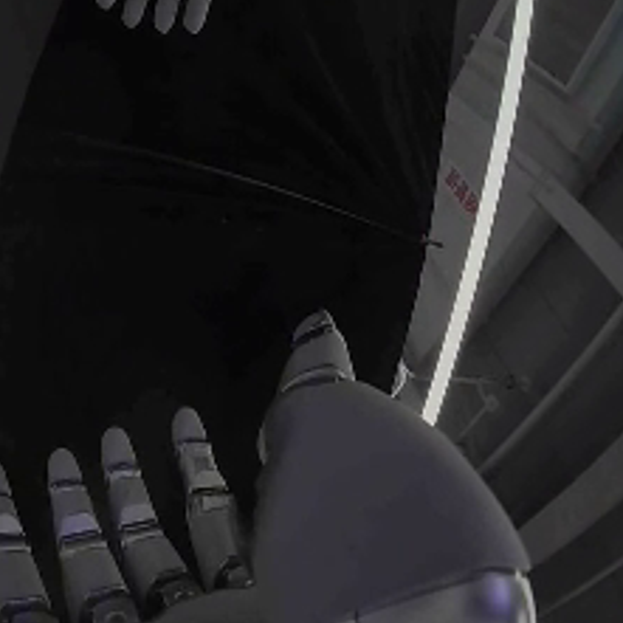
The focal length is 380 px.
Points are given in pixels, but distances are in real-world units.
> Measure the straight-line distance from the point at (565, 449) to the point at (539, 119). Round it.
Roughly 1.5 m in a straight line.
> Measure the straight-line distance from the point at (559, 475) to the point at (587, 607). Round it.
Roughly 0.8 m in a straight line.
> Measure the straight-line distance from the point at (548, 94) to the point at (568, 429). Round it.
Roughly 1.5 m in a straight line.
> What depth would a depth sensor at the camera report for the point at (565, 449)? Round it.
Maybe 2.0 m.
